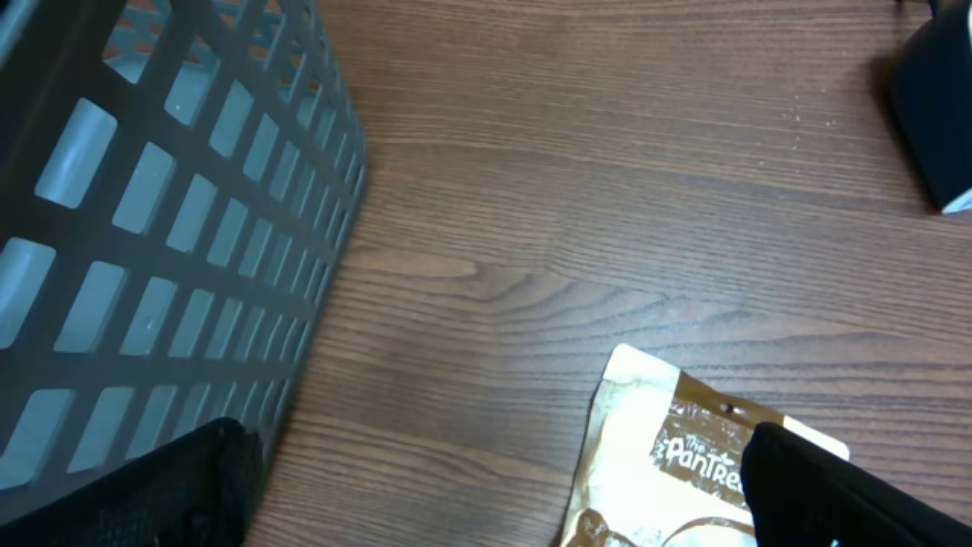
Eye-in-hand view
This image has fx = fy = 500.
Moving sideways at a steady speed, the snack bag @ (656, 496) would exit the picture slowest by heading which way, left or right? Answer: left
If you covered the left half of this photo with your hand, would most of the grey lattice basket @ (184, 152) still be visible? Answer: no
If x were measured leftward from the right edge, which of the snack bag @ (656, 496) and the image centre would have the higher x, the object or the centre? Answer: the centre
